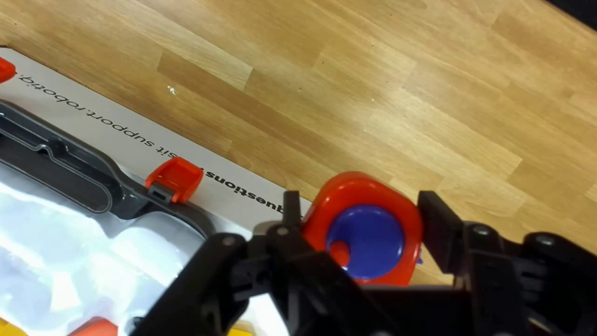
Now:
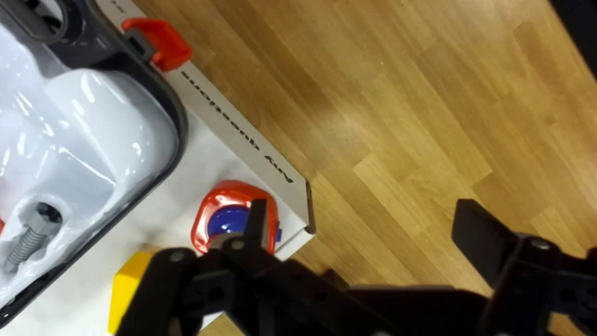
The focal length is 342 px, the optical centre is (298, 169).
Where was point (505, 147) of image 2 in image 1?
[526, 133]
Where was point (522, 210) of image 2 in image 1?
[571, 187]
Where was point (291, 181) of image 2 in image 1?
hidden
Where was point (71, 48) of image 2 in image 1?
[120, 207]
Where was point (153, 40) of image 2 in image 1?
[170, 182]
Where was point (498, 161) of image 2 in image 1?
[525, 149]
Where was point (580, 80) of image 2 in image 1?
[586, 44]
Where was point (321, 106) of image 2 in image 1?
[332, 153]
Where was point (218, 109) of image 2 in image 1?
[243, 192]
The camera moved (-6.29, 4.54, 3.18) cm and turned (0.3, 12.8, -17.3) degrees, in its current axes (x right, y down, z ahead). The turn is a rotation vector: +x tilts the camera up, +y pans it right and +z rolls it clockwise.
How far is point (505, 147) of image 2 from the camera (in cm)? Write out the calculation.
In image 1: (526, 133)
Lens distortion: small
Without the rotation = (526, 133) rotated by (-0.3, -12.8, 17.3) degrees = (429, 190)
Shift in x = 429 - 505 = -76 px
Pixels from centre = 429 - 298 = 131 px
Depth = (focal length · move right - pixels from centre · move ahead) / shift = (342 · (-6.29) - 131 · 3.18) / (-76) = (-2151.18 - 416.58) / (-76) = -2567.76 / (-76) = 33.8 cm
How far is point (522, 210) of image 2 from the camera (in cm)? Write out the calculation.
In image 1: (571, 187)
Lens distortion: small
Without the rotation = (571, 187) rotated by (-0.3, -12.8, 17.3) degrees = (450, 246)
Shift in x = 450 - 522 = -72 px
Pixels from centre = 450 - 298 = 152 px
Depth = (focal length · move right - pixels from centre · move ahead) / shift = (342 · (-6.29) - 152 · 3.18) / (-72) = (-2151.18 - 483.36) / (-72) = -2634.54 / (-72) = 36.6 cm
